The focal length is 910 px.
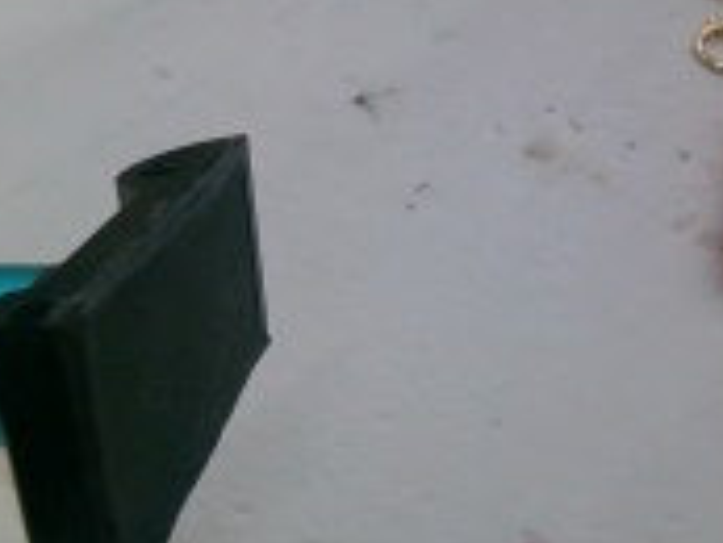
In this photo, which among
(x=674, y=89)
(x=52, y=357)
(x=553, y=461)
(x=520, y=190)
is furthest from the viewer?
(x=674, y=89)

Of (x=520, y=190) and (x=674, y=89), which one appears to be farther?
(x=674, y=89)

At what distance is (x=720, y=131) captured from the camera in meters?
0.236

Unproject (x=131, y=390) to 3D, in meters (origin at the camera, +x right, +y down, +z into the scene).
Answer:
(-0.018, 0.010, 0.080)

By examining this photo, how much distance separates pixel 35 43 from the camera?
0.273 metres

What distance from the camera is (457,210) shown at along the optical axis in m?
0.219

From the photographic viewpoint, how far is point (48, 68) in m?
0.265

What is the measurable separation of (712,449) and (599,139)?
0.094 m

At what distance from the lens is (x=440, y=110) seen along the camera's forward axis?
245 mm

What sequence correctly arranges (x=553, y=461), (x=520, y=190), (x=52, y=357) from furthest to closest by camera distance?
(x=520, y=190) > (x=553, y=461) > (x=52, y=357)

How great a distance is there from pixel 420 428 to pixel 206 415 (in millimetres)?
89

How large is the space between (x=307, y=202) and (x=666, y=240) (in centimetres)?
8.7

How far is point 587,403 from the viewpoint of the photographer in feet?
0.594

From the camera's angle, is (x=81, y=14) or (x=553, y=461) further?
(x=81, y=14)

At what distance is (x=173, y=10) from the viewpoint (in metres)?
0.283

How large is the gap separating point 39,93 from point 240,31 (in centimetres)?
5.7

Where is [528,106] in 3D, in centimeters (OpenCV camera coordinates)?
(4.7, -4.6, 24.6)

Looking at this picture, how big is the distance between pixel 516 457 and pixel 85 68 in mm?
166

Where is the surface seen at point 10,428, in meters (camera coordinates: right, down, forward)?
(-0.026, 0.012, 0.076)

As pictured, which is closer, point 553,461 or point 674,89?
point 553,461

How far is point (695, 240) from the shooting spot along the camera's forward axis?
210 mm

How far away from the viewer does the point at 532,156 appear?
23.2cm
